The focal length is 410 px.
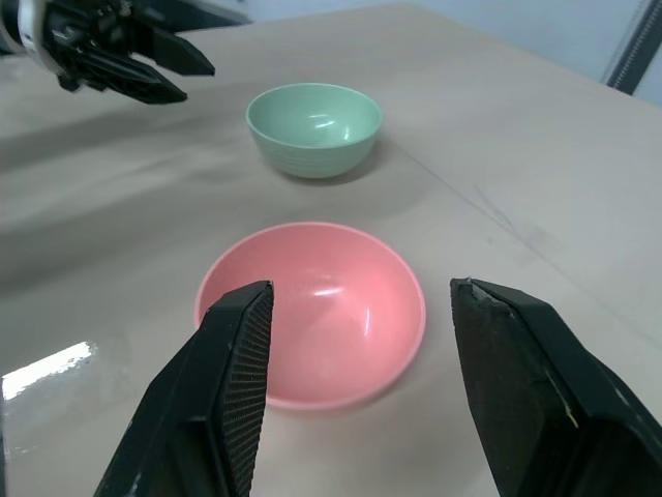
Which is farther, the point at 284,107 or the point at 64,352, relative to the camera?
the point at 284,107

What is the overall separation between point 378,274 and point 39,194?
314 mm

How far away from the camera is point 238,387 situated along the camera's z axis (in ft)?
0.224

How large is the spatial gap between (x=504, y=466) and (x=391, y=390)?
178 millimetres

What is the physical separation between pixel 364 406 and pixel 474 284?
16.9 centimetres

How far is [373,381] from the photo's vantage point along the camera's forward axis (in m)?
0.242

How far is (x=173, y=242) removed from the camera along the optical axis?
335 millimetres

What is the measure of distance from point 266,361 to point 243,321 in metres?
0.020

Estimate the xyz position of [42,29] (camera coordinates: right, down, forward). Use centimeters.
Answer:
(-19.7, -15.2, 28.1)

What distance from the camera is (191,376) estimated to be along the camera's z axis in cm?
6.3

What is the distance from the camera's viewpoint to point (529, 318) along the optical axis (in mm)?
70

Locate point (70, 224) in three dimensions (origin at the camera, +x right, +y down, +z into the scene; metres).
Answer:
(-0.215, -0.020, 0.342)

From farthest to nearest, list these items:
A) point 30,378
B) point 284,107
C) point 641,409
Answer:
point 284,107 > point 30,378 > point 641,409

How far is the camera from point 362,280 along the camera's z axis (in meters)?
0.287

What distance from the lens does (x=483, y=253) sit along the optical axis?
1.105ft

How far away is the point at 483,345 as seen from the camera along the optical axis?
0.083 m

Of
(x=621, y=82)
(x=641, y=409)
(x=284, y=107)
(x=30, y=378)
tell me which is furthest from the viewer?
(x=621, y=82)

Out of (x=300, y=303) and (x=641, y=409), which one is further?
(x=300, y=303)

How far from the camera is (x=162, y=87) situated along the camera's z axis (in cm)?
30.7

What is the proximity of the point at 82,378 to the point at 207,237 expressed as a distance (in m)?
0.137

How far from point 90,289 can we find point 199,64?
0.638 feet

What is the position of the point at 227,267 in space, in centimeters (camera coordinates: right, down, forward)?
(-6.6, 1.3, 27.3)

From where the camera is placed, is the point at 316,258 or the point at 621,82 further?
the point at 621,82
